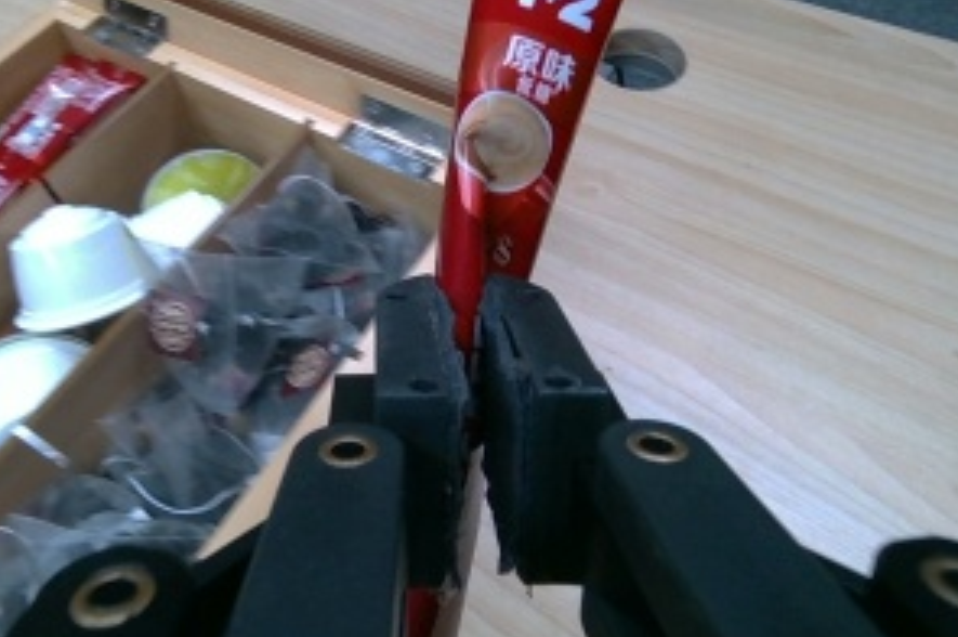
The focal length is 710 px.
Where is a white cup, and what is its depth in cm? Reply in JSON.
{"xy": [86, 274], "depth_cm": 23.7}
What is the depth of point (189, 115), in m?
0.30
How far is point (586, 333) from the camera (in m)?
0.29
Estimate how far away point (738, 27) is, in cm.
38.1
